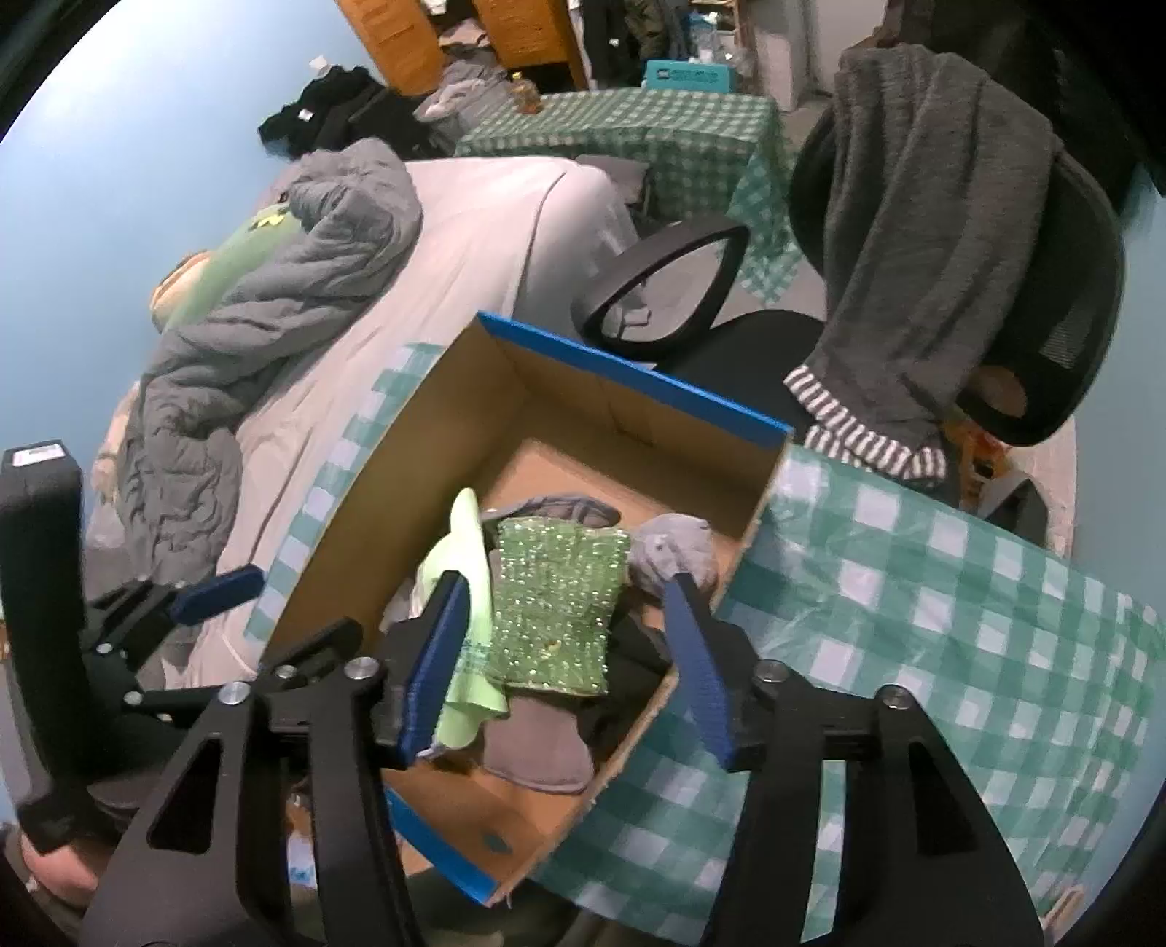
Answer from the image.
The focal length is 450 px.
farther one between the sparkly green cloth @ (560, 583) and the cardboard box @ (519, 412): the cardboard box
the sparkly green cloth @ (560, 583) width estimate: 7 centimetres
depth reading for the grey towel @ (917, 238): 34 centimetres
